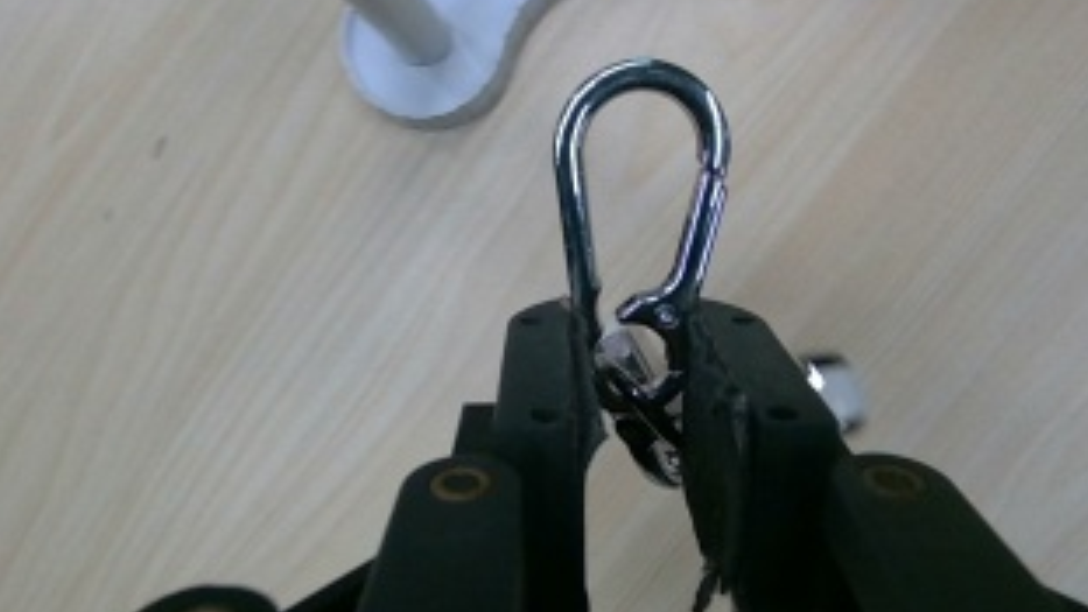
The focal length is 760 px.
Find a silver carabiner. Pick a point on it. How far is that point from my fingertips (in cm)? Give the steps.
Where the fingertips would meet: at (635, 358), depth ≈ 11.4 cm
Silver carabiner: at (638, 393), depth ≈ 12.0 cm
Ahead = object depth - fingertip depth = 12.0 - 11.4 = 0.6 cm
Right of the fingertips ≈ 0.1 cm
Down from the fingertips ≈ 0.6 cm
Distance = sqrt(ahead^2 + right^2 + down^2) = sqrt(0.6^2 + 0.1^2 + 0.6^2) = 0.9 cm
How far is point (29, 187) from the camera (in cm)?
29.3
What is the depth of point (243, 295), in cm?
28.4
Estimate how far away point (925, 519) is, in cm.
6.5
